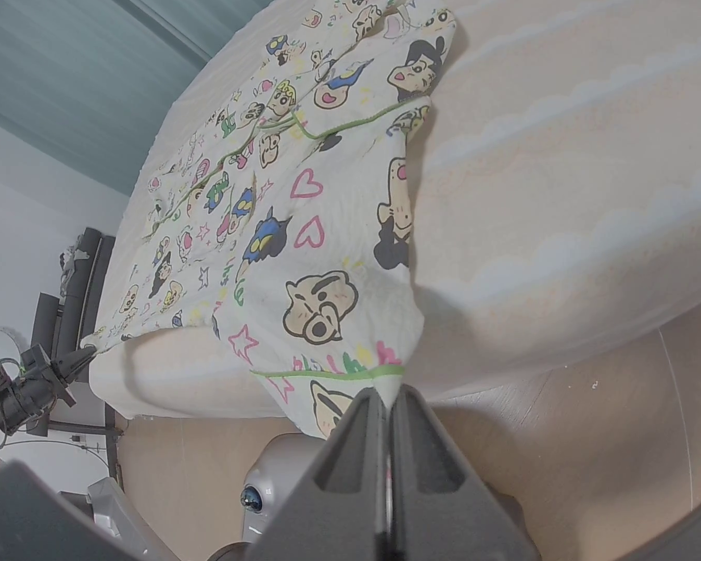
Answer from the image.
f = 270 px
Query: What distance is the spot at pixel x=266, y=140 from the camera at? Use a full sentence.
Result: Along the camera's viewing axis, the spot at pixel x=266, y=140 is 25.1 centimeters out.
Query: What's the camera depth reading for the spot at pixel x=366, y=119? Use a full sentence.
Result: In camera coordinates, the spot at pixel x=366, y=119 has a depth of 16.3 centimeters.
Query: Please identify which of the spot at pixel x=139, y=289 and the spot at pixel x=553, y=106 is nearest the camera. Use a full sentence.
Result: Between the spot at pixel x=139, y=289 and the spot at pixel x=553, y=106, the one more in the foreground is the spot at pixel x=553, y=106.
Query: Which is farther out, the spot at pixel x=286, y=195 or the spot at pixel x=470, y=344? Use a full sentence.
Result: Between the spot at pixel x=286, y=195 and the spot at pixel x=470, y=344, the one lying at greater depth is the spot at pixel x=286, y=195.
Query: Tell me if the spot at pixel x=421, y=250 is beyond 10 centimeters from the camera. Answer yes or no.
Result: Yes.
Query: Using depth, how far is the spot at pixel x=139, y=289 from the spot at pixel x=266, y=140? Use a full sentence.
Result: The real-world distance between the spot at pixel x=139, y=289 and the spot at pixel x=266, y=140 is approximately 33.9 centimeters.
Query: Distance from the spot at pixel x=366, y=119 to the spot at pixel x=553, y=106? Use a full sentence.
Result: The Euclidean distance from the spot at pixel x=553, y=106 to the spot at pixel x=366, y=119 measures 11.8 centimeters.
